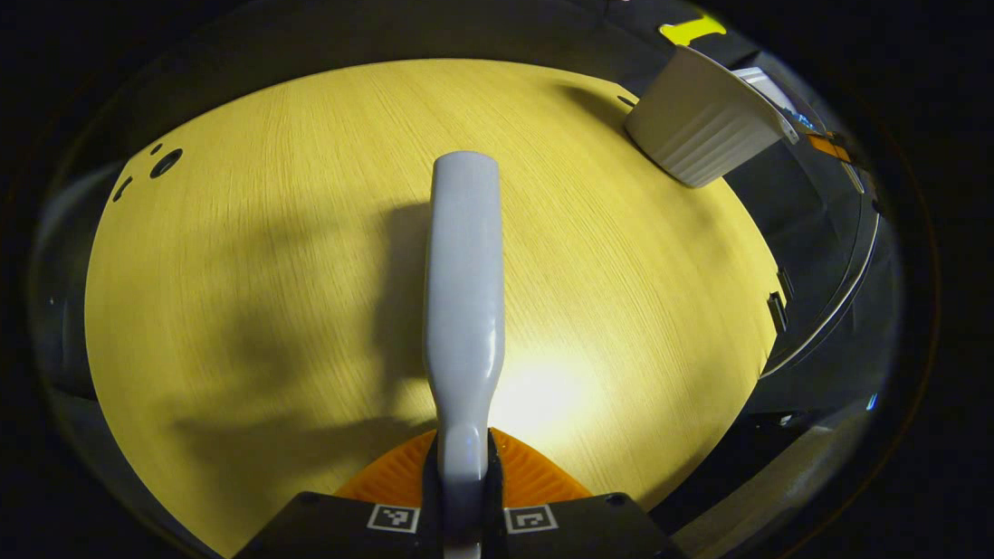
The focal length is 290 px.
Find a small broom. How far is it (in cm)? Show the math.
Pixel: (463, 298)
Edges: (431, 387), (496, 387)
Apparent span = 496 − 431 = 65 px
Real span ≈ 2.3 cm
Depth = focal length × real span ÷ apparent span = 290 × 2.3 ÷ 65 = 10.3 cm
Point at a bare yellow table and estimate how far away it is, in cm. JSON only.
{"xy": [248, 289], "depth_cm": 15.8}
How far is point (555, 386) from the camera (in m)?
0.180
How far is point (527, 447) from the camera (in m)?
0.109
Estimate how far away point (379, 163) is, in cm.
20.3
